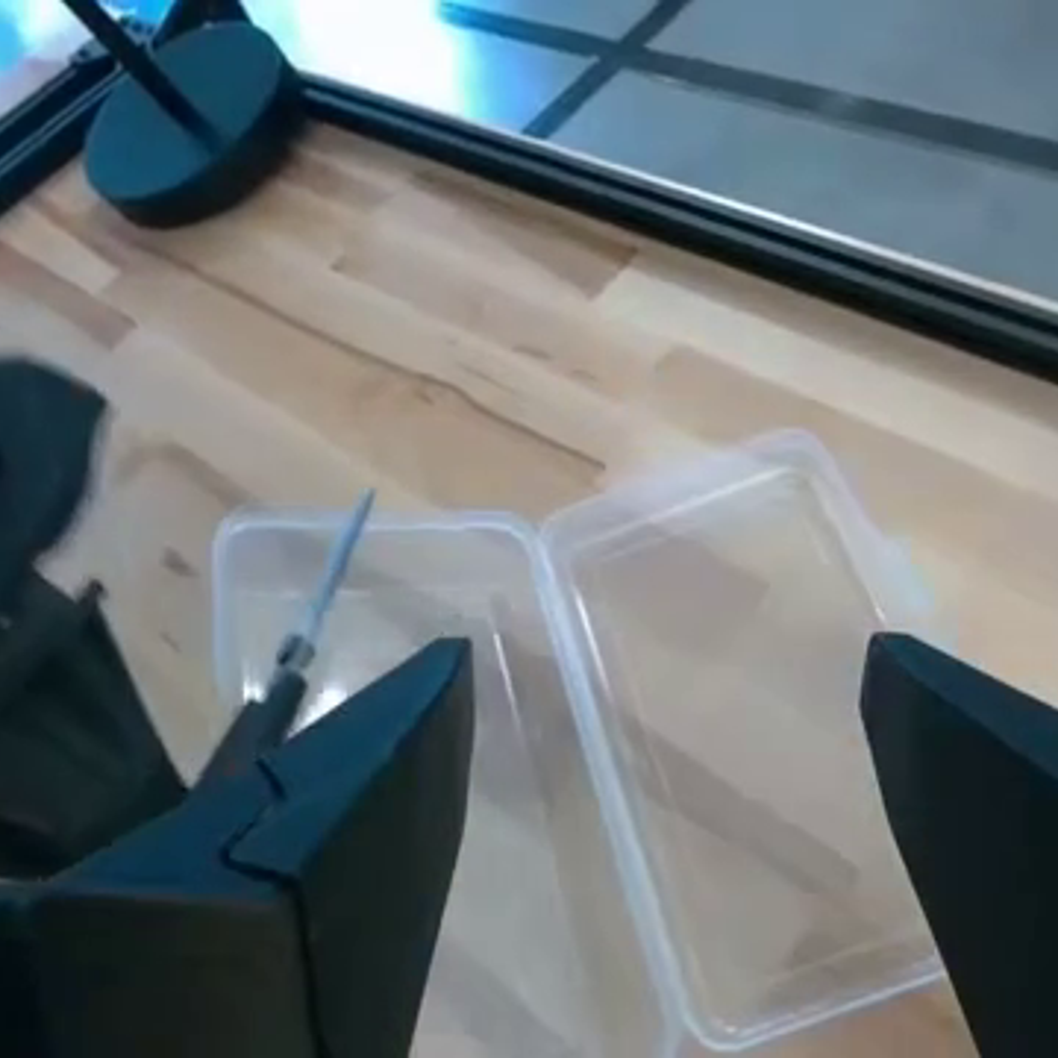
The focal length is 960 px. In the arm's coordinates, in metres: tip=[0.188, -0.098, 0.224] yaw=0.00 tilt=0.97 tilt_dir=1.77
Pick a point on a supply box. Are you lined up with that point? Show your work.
Supply box: at (548, 706)
Spot straight below the gripper: (839, 991)
Offset right in the image ≈ -0.101 m
Offset up in the image ≈ 0.106 m
Image right, in the arm's axes = (cos(yaw), sin(yaw)) = (cos(0.00), sin(0.00)) = (1.000, 0.000)
Image up, in the arm's axes = (-sin(yaw), cos(yaw)) = (0.000, 1.000)
Move = offset right × image right + offset up × image up = -0.101 × (1.000, 0.000) + 0.106 × (0.000, 1.000) = (-0.101, 0.106) m
Target = tip + move = (0.188, -0.098) + (-0.101, 0.106) = (0.087, 0.008) m
Length of the move = √((-0.101)² + 0.106²) = 0.146 m
Lined up (within 0.02 m)? 0.146 ≥ 0.02, so no
